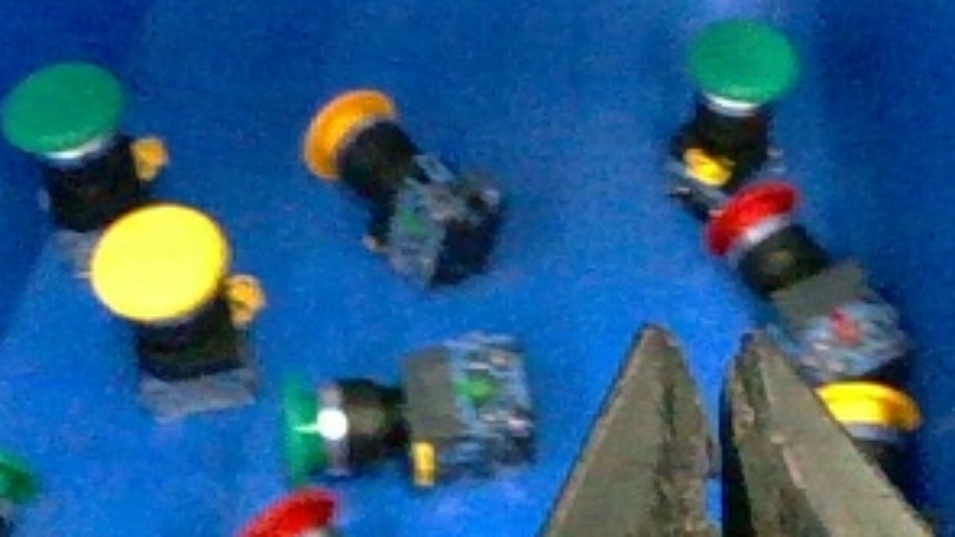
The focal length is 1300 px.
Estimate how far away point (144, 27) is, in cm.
56.3
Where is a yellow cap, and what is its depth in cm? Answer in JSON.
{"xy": [160, 266], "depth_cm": 39.3}
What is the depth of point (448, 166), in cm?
47.4
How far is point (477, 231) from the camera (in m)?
0.451
